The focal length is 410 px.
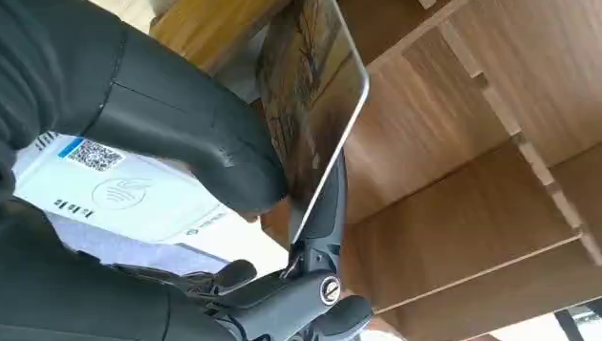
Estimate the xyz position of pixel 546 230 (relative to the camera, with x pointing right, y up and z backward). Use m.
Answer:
(0.104, -0.026, -0.172)

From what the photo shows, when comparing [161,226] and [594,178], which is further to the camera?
[161,226]

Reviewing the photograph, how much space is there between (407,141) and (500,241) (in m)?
0.062

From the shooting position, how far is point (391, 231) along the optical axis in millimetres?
220

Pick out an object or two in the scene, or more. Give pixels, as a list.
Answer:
- card (312,97)
- wooden shelving (509,155)

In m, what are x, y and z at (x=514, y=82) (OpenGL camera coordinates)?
(0.092, 0.038, -0.179)

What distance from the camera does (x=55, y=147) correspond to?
20.4 cm

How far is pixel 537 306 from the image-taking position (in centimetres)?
18.6

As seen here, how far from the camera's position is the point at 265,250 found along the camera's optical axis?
38.8cm

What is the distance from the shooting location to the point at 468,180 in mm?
206

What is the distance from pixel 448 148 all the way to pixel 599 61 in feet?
0.227

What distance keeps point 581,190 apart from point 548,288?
50 millimetres

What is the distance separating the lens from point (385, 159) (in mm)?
209

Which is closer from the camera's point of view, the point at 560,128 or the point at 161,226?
the point at 560,128

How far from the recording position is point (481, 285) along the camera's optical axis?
0.206 metres

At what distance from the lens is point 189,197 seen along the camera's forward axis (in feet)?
0.833
